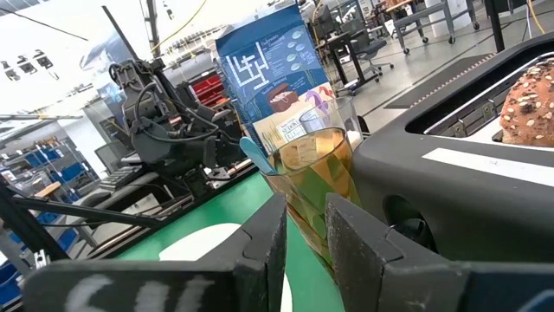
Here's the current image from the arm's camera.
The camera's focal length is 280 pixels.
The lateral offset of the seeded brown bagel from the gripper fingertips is 0.134 m right.
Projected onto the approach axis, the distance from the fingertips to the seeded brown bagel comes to 0.063 m.
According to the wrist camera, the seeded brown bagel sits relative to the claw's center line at 0.025 m up.
